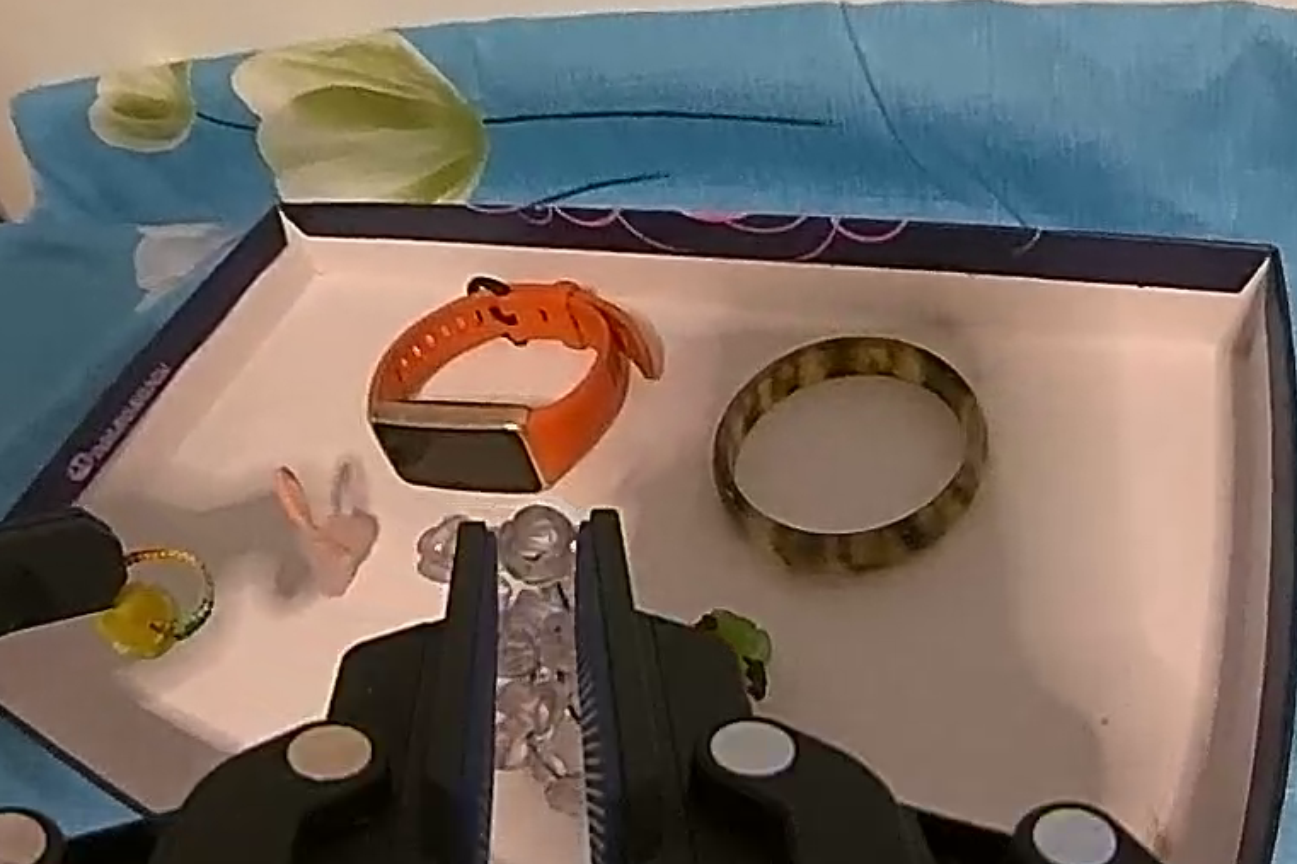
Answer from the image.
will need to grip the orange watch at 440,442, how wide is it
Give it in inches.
2.7 inches.
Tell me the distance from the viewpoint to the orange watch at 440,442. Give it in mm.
247 millimeters.
